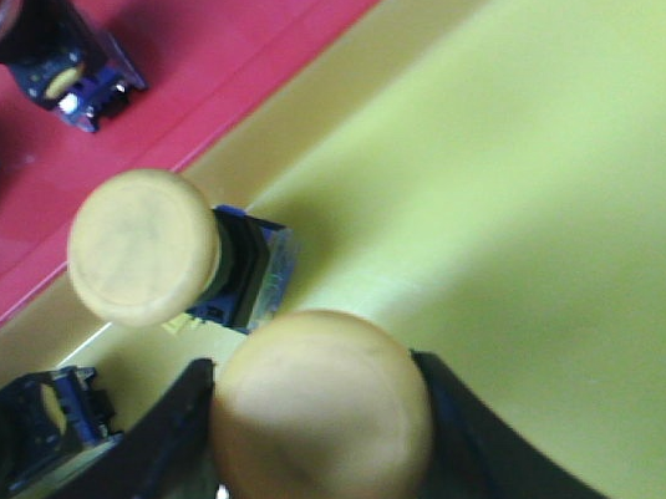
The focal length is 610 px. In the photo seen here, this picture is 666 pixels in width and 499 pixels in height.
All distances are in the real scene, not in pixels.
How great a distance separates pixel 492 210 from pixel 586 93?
1.88 inches

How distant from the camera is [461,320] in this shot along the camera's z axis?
0.647 ft

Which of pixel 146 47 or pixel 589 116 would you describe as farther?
pixel 146 47

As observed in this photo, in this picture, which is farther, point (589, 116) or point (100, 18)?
point (100, 18)

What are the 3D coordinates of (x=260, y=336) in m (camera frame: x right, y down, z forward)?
(-0.012, 0.015, 0.103)

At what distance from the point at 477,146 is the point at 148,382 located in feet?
0.461

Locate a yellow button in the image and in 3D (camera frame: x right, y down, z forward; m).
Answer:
[320, 431], at (-0.002, 0.028, 0.096)

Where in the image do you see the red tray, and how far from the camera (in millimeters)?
(253,27), 230 millimeters

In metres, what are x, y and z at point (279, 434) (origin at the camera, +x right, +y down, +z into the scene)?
(-0.008, 0.029, 0.097)

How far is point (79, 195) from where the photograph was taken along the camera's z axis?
23.6 cm

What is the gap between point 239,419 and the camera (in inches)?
3.84

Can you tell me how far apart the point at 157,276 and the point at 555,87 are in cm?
14.2

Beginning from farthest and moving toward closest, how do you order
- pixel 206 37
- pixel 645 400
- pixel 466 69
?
1. pixel 206 37
2. pixel 466 69
3. pixel 645 400

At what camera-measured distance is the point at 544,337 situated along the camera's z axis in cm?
19.1

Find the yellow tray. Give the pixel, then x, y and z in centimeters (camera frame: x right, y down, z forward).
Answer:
(538, 177), at (6.6, -2.3, 19.9)

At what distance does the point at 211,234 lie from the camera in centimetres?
14.1

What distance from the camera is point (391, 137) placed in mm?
212

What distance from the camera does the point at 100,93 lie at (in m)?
0.222

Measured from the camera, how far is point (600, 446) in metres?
0.184

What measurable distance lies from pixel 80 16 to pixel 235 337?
122 millimetres
